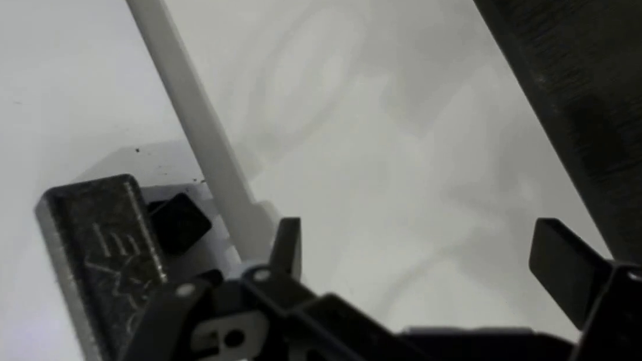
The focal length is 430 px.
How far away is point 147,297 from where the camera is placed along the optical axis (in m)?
0.244

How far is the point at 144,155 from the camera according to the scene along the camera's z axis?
0.307m

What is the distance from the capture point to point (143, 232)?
25.8 centimetres

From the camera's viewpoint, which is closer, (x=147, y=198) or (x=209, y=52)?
(x=147, y=198)

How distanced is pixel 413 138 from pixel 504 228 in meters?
0.195

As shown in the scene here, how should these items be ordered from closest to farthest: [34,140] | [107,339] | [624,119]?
[107,339], [34,140], [624,119]

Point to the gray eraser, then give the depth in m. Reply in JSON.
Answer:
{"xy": [103, 260], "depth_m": 0.239}

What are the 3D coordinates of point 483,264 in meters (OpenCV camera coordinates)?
(0.209, 0.109, 0.544)

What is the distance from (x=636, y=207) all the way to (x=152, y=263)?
39.48 inches

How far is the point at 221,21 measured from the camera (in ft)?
1.437

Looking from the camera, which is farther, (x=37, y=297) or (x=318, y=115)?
(x=318, y=115)

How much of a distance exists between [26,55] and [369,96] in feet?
1.167

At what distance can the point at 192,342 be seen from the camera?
0.093 metres

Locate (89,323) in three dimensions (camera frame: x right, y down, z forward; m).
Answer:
(-0.119, 0.074, 0.223)

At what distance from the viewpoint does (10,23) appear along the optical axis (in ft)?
0.950

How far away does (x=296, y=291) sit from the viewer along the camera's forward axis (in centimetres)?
10.6

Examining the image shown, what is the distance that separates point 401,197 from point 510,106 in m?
0.411

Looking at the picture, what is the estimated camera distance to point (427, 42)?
68.2 centimetres
